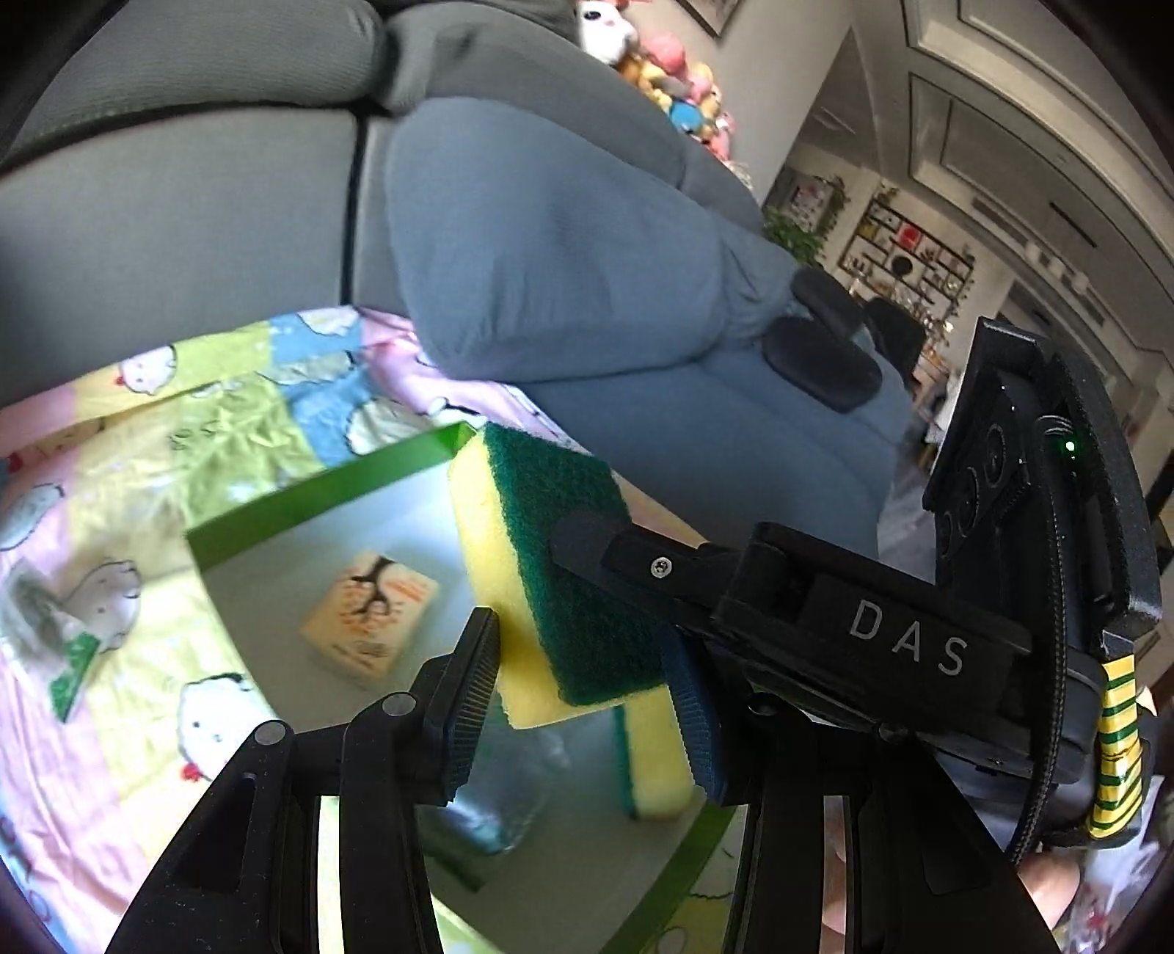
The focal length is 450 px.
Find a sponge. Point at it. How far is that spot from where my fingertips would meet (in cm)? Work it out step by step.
Where the fingertips would meet: pixel (581, 619), depth ~ 13.1 cm
Sponge: pixel (577, 650), depth ~ 10.9 cm
Ahead = object depth - fingertip depth = 10.9 - 13.1 = -2.2 cm
Right of the fingertips ~ -0.1 cm
Down from the fingertips ~ 0.2 cm
Total distance = sqrt(ahead**2 + right**2 + down**2) = sqrt((-2.2)**2 + (-0.1)**2 + 0.2**2) = 2.2 cm
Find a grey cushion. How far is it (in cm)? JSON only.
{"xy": [254, 220], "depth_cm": 31.7}
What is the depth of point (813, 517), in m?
0.560
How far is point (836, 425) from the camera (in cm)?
99.2
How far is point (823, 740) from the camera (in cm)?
6.5
